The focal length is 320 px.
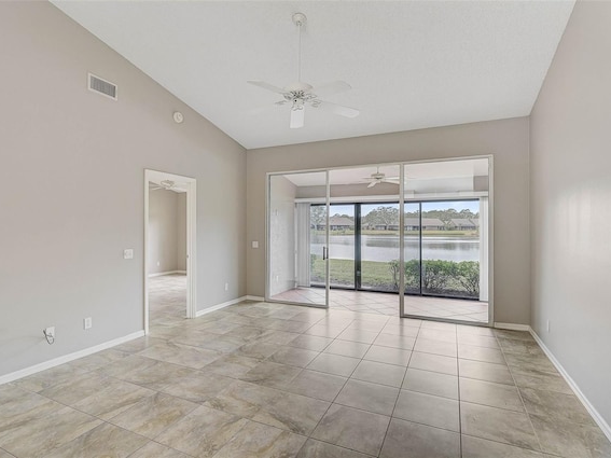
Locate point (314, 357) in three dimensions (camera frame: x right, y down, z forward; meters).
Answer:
(0.10, 1.47, 3.69)

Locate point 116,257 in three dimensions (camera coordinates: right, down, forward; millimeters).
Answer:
(-2422, 361, 4151)

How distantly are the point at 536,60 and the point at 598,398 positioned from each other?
11.0 ft

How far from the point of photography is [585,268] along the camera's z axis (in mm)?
2668

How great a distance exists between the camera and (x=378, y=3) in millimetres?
2984

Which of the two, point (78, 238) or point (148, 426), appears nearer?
point (148, 426)

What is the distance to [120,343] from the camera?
4.17 meters

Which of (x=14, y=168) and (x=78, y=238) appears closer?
(x=14, y=168)

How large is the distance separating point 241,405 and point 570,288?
10.4ft

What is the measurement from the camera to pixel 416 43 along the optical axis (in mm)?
3438

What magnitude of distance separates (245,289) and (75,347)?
3.29 metres

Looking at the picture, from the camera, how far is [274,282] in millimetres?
6562

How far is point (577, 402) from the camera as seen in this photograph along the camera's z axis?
2.69 m

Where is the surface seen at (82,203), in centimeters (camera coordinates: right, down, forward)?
(-257, -30, 373)

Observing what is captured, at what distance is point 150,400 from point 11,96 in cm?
315

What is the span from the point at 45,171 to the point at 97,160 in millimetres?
594

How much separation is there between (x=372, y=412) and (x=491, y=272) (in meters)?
3.31

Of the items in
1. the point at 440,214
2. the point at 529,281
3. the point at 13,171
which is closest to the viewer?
the point at 13,171

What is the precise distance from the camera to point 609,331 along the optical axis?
226 centimetres

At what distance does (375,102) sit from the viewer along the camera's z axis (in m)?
4.60

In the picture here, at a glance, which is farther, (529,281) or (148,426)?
(529,281)

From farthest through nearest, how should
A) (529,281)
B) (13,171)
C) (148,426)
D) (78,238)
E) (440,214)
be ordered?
(440,214) > (529,281) > (78,238) > (13,171) > (148,426)

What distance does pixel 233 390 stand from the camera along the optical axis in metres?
2.93
